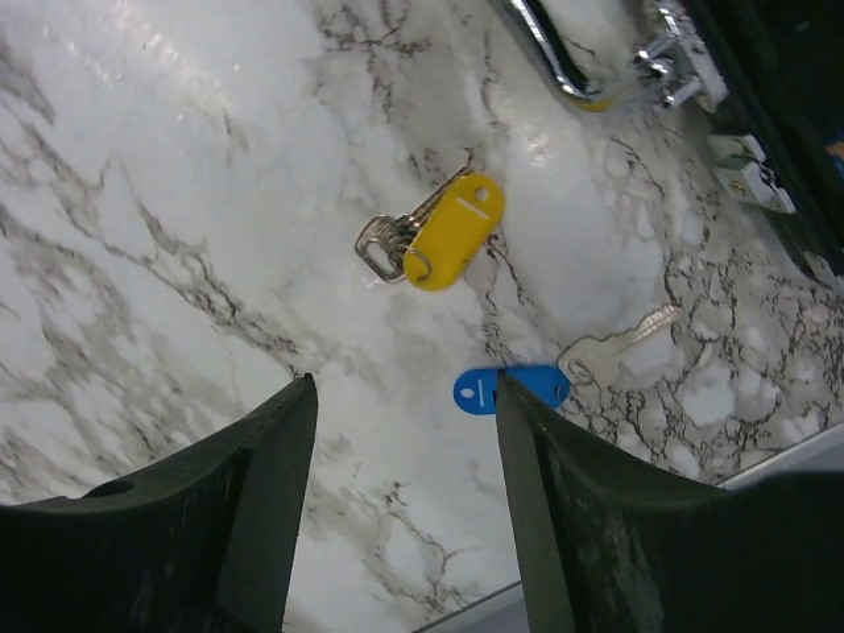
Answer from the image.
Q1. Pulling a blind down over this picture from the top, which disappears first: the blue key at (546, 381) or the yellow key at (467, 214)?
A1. the yellow key

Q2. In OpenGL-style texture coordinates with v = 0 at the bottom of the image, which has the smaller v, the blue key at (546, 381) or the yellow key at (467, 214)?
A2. the blue key

